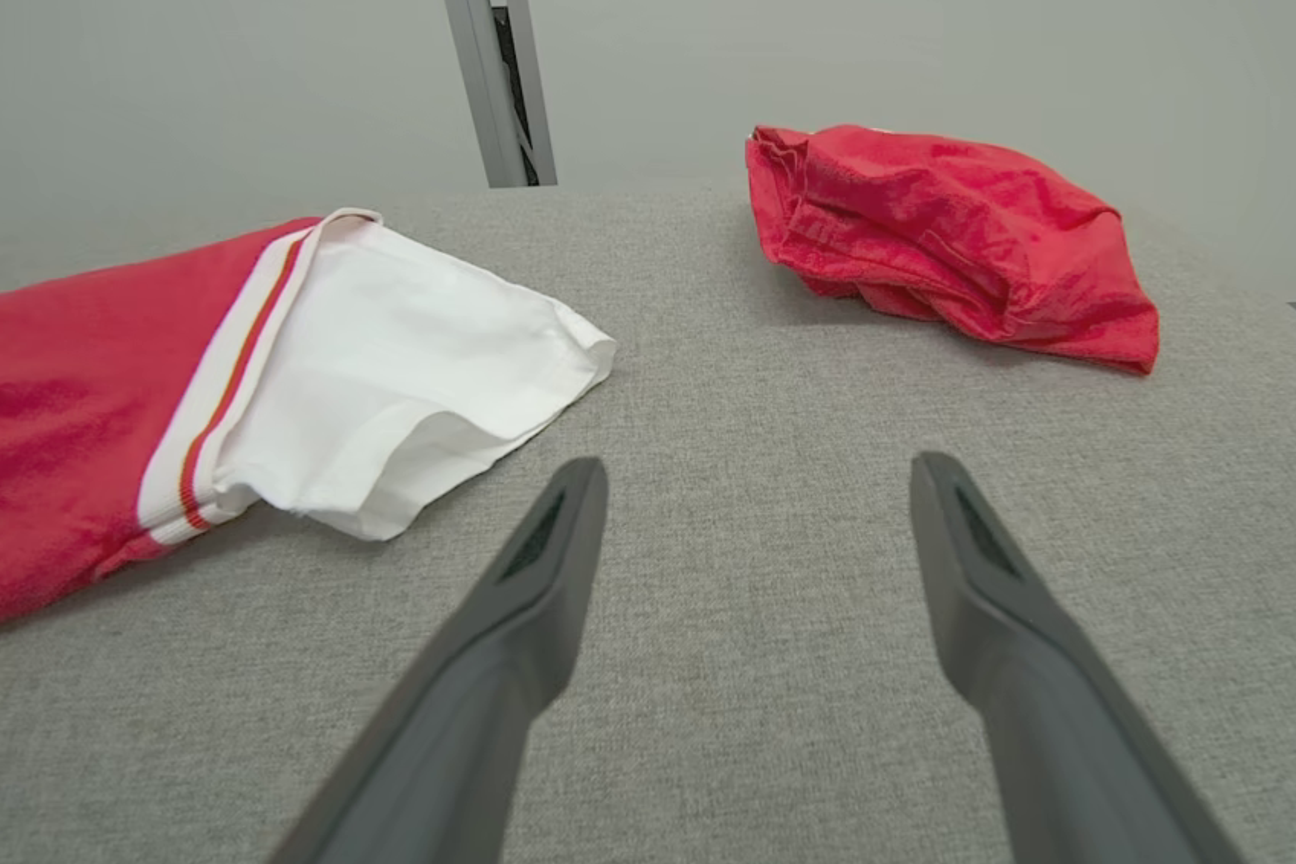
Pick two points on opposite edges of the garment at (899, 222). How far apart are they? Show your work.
True size ≈ 15.3 cm
Endpoints: (752, 191), (1135, 274)
Size in the image = √((1135 - 752)² + (274 - 191)²) = 392 px
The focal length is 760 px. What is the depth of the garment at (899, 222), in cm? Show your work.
Distance from the camera = focal length × true size / size in the image = 760 × 15.3 / 392 = 29.7 cm
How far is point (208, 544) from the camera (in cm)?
21.1
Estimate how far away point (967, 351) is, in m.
0.29
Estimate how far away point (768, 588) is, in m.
0.20
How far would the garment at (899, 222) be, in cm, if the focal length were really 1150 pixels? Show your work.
Distance from the camera = focal length × true size / size in the image = 1150 × 15.3 / 392 = 44.9 cm
